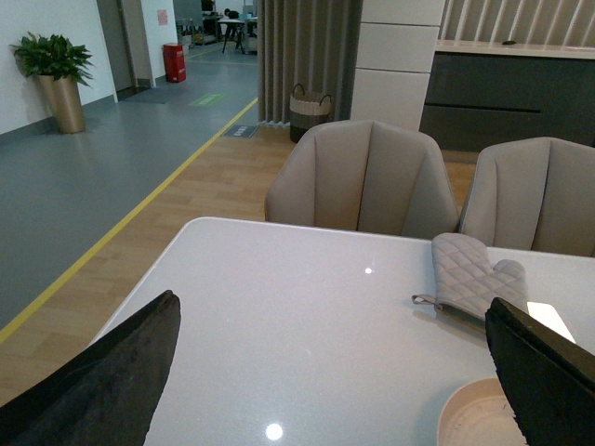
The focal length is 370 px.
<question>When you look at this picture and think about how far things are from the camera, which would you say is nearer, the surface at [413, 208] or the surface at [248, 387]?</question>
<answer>surface at [248, 387]</answer>
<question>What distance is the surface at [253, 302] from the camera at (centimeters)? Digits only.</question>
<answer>61.2</answer>
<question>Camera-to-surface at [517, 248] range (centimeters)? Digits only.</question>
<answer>87.9</answer>
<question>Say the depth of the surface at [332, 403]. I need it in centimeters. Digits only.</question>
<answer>45.3</answer>
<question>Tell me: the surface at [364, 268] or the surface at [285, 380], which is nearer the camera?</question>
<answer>surface at [285, 380]</answer>
